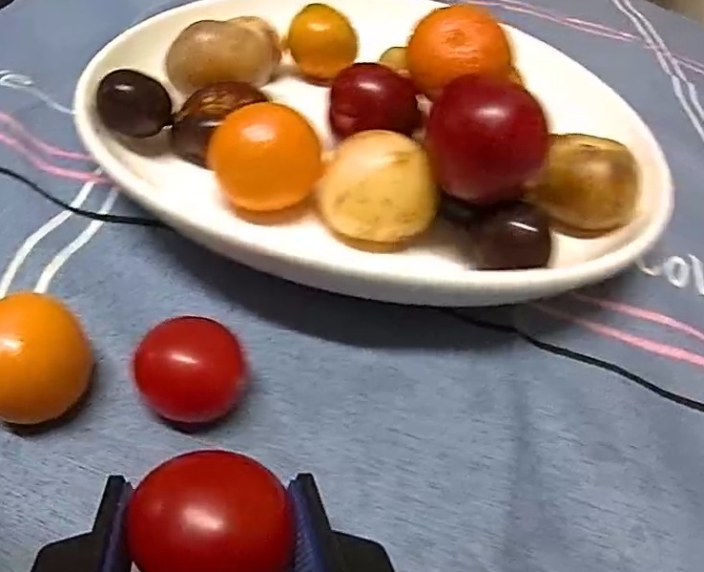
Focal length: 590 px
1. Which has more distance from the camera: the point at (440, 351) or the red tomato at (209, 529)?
point at (440, 351)
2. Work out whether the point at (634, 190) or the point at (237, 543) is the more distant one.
point at (634, 190)
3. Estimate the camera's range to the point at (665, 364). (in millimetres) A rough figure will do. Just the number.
187
